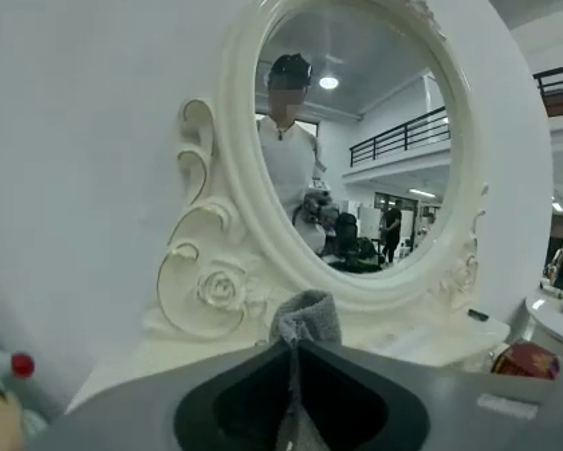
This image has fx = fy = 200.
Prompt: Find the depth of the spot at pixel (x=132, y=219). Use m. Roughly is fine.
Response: 0.21 metres

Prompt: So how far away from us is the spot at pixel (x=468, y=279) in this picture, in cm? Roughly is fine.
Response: 37 centimetres

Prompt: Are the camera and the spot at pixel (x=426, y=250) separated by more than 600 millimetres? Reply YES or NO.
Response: NO

